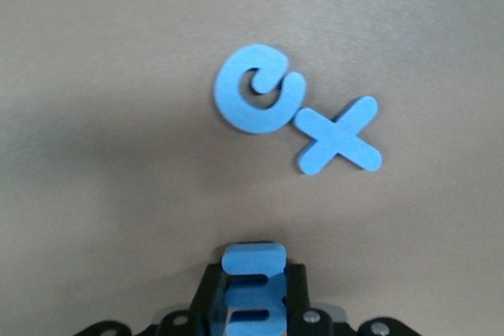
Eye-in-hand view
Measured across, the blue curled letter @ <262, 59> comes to 3 cm.
